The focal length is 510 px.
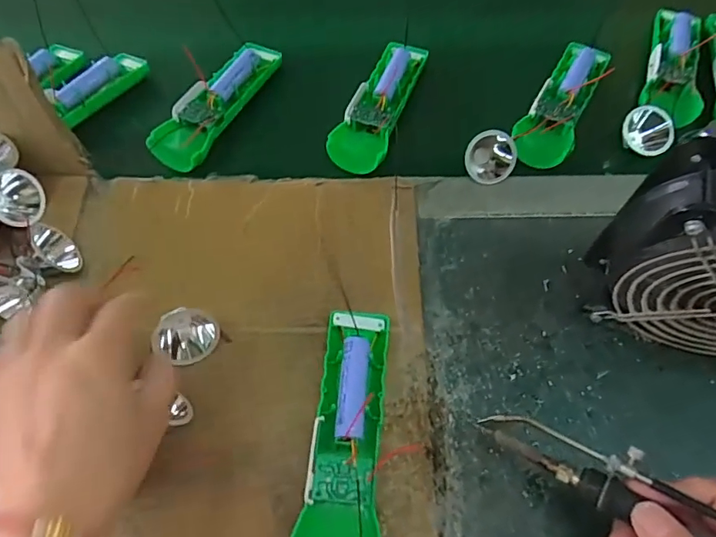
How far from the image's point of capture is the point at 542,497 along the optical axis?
1.061 feet

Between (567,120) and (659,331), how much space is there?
0.597 feet

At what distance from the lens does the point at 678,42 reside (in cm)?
43.2

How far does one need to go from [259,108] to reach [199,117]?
6.6 cm

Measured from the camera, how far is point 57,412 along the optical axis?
0.220 m

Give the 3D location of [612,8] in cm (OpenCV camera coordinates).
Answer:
(26.4, -26.9, 52.4)

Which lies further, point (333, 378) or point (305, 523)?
point (333, 378)

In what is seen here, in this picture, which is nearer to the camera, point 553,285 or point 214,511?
point 214,511

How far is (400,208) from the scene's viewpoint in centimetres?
40.5

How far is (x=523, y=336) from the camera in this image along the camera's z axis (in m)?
0.370

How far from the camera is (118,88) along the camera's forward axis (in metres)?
0.462

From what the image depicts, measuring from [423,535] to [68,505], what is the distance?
0.656ft

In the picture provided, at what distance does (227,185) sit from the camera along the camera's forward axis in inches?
16.42

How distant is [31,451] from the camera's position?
0.214m

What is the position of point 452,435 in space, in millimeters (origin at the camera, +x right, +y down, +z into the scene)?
(63, 112, 340)

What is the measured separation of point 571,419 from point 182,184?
0.346 m

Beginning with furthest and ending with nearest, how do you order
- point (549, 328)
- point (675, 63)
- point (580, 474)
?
1. point (675, 63)
2. point (549, 328)
3. point (580, 474)

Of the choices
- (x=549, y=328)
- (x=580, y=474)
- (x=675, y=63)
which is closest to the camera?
(x=580, y=474)

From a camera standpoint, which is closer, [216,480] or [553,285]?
[216,480]

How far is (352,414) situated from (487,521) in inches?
4.33

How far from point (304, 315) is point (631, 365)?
23.7cm

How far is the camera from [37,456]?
213 mm

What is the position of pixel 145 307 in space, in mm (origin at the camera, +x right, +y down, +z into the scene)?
(-155, 28, 368)
